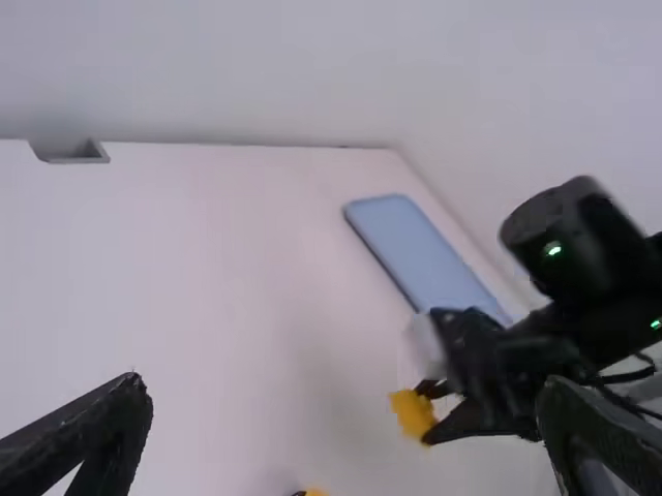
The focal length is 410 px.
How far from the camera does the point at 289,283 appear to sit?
1.581 ft

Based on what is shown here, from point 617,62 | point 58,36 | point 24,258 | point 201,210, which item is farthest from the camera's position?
point 617,62

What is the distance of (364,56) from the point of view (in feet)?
2.19

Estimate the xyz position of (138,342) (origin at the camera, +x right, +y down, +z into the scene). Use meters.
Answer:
(-0.163, 0.073, 0.324)

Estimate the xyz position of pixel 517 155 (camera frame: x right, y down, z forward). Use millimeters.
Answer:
(394, -214, 890)

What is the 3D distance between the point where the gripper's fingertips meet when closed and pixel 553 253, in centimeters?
20.3

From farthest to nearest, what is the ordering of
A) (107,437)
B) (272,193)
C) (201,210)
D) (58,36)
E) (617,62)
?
(617,62)
(272,193)
(201,210)
(58,36)
(107,437)

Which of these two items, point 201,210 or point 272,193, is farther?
point 272,193

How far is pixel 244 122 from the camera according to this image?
23.76 inches

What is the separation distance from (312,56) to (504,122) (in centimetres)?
49.8

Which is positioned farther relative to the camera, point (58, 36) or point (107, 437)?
point (58, 36)

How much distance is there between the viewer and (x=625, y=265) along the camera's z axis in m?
0.24

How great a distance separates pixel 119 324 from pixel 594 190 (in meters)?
0.35

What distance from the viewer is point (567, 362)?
268 mm

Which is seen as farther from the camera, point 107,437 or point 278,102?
point 278,102

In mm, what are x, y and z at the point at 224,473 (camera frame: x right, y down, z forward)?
(-88, 169, 305)

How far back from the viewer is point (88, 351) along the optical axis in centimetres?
29.6

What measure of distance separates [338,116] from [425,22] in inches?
8.67

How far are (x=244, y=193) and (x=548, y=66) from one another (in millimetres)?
675

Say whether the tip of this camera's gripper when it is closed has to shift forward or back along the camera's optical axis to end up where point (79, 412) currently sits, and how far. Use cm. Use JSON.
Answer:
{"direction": "back", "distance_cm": 2.3}

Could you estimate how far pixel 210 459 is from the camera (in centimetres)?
30.5

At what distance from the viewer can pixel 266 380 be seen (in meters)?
0.38

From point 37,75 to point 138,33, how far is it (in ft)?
0.32

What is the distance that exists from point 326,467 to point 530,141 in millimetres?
789

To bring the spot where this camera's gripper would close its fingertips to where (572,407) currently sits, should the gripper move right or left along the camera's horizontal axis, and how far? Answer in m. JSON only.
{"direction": "right", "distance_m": 0.047}

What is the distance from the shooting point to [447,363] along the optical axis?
0.26 m

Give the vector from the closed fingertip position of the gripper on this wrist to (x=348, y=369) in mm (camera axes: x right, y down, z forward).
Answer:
(9, 98, 360)
